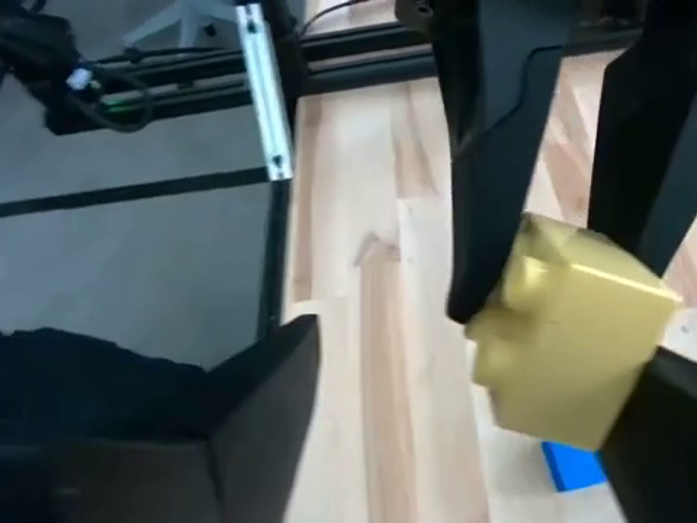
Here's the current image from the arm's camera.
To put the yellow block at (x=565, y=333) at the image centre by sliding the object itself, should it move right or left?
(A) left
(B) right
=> (A) left
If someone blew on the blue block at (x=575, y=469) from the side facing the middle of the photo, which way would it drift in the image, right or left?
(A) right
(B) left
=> (A) right
